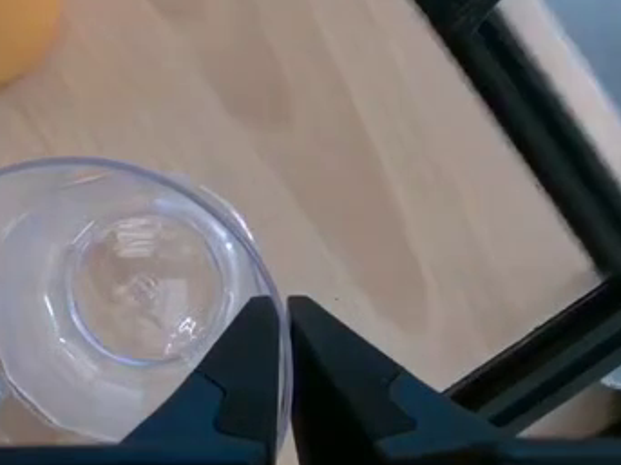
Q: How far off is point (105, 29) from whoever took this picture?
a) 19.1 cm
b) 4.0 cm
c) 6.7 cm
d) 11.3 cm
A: a) 19.1 cm
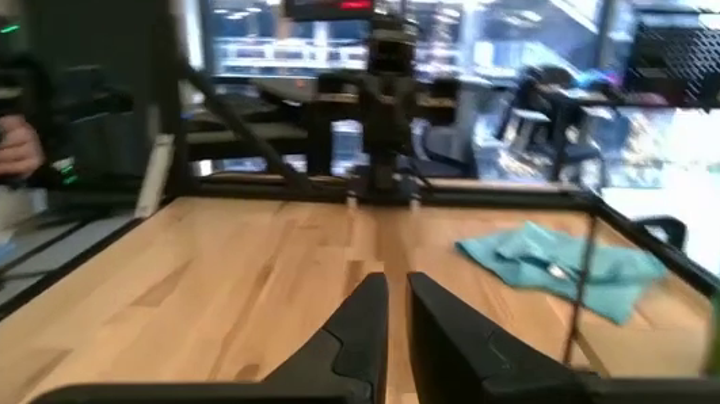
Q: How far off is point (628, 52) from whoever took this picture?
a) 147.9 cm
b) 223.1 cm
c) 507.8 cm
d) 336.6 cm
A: b) 223.1 cm
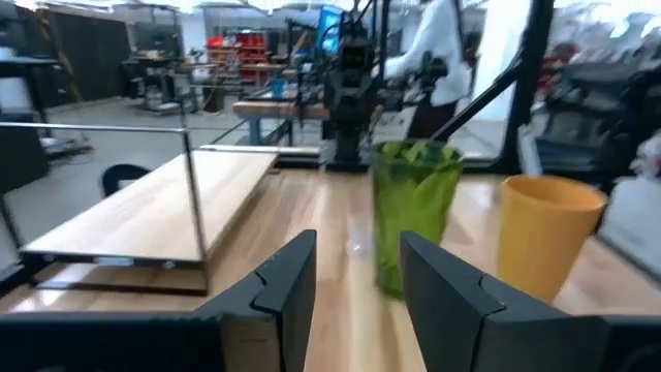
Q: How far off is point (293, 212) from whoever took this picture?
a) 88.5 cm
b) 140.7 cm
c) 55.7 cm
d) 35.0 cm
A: c) 55.7 cm
